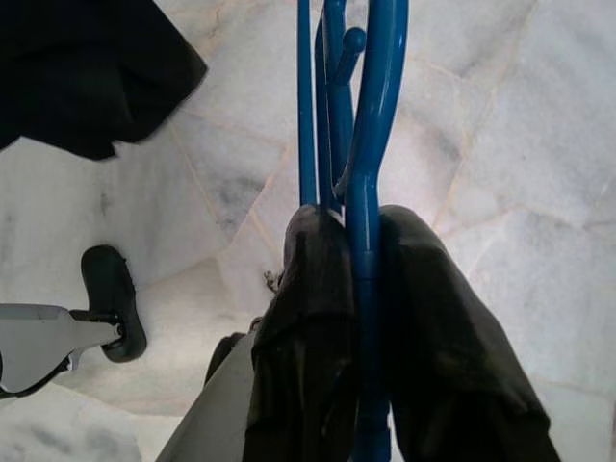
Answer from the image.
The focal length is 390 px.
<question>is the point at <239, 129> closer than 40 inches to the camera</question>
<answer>yep</answer>
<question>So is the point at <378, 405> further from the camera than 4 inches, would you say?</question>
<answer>nope</answer>
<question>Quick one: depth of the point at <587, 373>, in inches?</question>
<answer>26.1 inches</answer>
